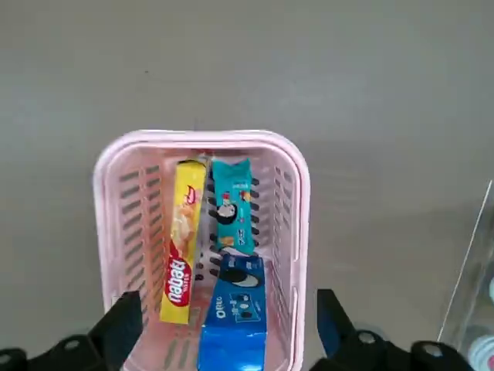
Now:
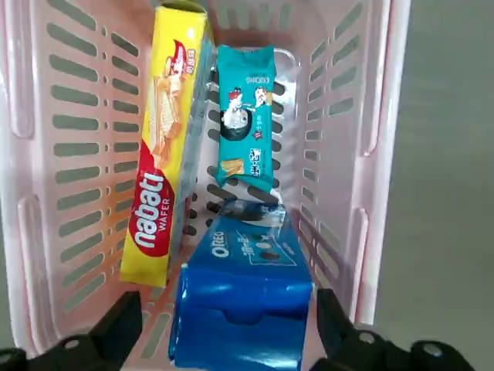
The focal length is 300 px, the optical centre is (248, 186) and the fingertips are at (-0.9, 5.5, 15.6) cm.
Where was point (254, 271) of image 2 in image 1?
[238, 328]
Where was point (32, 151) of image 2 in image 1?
[117, 263]
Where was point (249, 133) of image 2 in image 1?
[236, 219]
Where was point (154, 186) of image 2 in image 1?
[179, 267]
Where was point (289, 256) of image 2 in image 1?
[257, 312]
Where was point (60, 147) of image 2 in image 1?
[127, 254]
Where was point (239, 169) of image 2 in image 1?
[231, 242]
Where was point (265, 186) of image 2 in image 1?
[248, 250]
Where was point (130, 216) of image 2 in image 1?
[165, 282]
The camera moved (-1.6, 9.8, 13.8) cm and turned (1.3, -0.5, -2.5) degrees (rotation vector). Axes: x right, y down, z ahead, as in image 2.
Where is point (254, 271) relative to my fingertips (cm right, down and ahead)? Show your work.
Same point in image 1: (238, 328)
Lens distortion: small
Corrected for the turn = (238, 328) rotated by (-1.3, 0.5, 2.5) degrees = (234, 336)
Disparity in y = 336 − 271 = 65 px
Pixels from centre = 336 − 186 = 150 px
Depth = (focal length × move down − pixels from centre × move ahead) / disparity = (300 × 9.8 − 150 × 13.8) / 65 = (2940 − 2070) / 65 = 870 / 65 = 13.4 cm
Right of the camera = (x − centre x) × depth / focal length = (254 − 248) × 13.4 / 300 = 0.3 cm
Down from the camera = (y − centre y) × depth / focal length = (271 − 186) × 13.4 / 300 = 3.8 cm
From the fingertips = (right, down, depth) − fingertips = (0.3, 3.8, 13.4) − (-0.9, 5.5, 15.6) = (1.2, -1.7, -2.2) cm
Between the fingers? no
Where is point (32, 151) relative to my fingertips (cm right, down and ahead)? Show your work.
Same point in image 1: (117, 263)
Lens distortion: small
Corrected for the turn = (117, 263) rotated by (-1.3, 0.5, 2.5) degrees = (116, 264)
Disparity in y = 264 − 151 = 113 px
Pixels from centre = 264 − 186 = 78 px
Depth = (focal length × move down − pixels from centre × move ahead) / disparity = (300 × 9.8 − 78 × 13.8) / 113 = (2940 − 1076.4) / 113 = 1863.6 / 113 = 16.5 cm
Right of the camera = (x − centre x) × depth / focal length = (32 − 248) × 16.5 / 300 = -11.9 cm
Down from the camera = (y − centre y) × depth / focal length = (151 − 186) × 16.5 / 300 = -1.9 cm
From the fingertips = (right, down, depth) − fingertips = (-11.9, -1.9, 16.5) − (-0.9, 5.5, 15.6) = (-11.0, -7.4, 0.9) cm
Between the fingers? no
